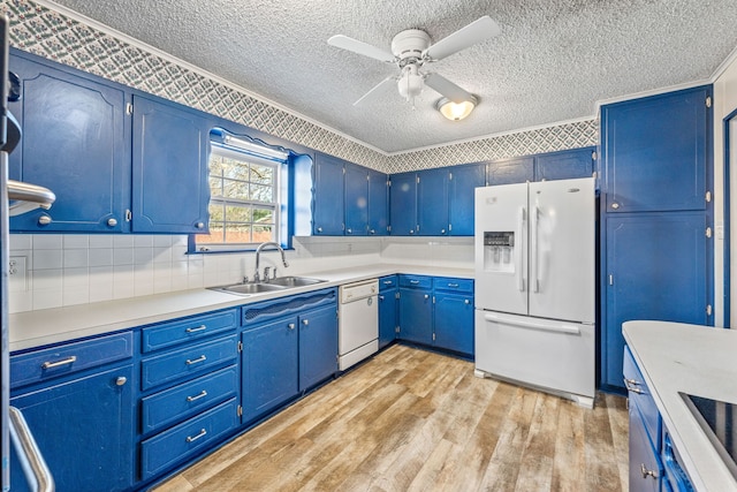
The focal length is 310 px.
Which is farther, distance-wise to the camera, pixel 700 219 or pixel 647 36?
pixel 700 219

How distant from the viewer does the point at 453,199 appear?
3.69 metres

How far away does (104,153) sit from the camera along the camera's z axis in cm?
166

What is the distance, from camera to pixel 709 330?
143 cm

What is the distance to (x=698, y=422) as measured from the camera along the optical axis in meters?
0.75

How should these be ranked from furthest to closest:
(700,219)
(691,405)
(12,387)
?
(700,219) → (12,387) → (691,405)

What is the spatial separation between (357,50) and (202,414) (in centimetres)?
216

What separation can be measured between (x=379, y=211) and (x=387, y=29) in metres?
2.44

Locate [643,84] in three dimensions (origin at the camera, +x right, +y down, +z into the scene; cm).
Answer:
(205, -120, 232)

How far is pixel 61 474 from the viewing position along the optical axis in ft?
4.28

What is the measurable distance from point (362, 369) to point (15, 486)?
2274 millimetres

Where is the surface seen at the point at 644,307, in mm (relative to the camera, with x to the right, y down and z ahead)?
(2184, 483, 2455)

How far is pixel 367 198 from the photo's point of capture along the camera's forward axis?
3.81 metres

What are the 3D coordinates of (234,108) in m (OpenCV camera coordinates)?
(-1.02, -1.04, 2.35)

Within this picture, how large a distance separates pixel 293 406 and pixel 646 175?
329 centimetres

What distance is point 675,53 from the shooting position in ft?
6.34

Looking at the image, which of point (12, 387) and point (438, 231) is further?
point (438, 231)

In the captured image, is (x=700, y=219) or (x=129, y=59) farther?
(x=700, y=219)

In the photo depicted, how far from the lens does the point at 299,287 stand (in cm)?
238

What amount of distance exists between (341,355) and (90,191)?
6.98 ft

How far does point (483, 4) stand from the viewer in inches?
60.4

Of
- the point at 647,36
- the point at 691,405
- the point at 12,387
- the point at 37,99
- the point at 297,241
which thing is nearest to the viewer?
the point at 691,405

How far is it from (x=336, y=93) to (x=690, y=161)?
2717 millimetres
